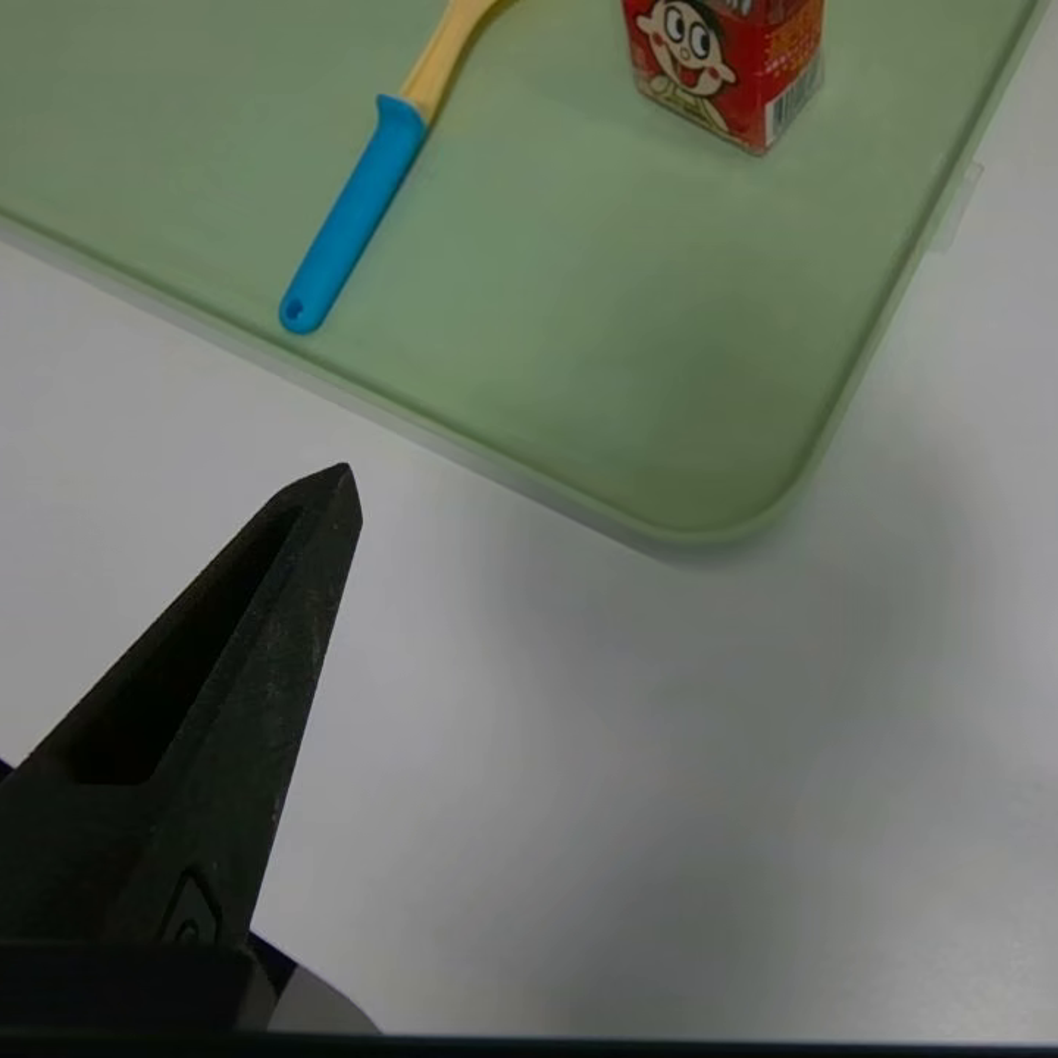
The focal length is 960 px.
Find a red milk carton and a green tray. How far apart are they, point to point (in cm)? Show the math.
Red milk carton: pixel (726, 53), depth ~ 24.7 cm
Green tray: pixel (622, 296), depth ~ 27.8 cm
Difference in the image plane ~ 6.2 cm
Depth difference = 27.8 - 24.7 = 3.1 cm
Total distance = sqrt(difference in the image plane**2 + depth difference**2) = sqrt(6.2**2 + 3.1**2) = 6.9 cm
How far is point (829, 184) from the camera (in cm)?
27.5
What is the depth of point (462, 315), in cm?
28.5
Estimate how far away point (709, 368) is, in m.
0.268
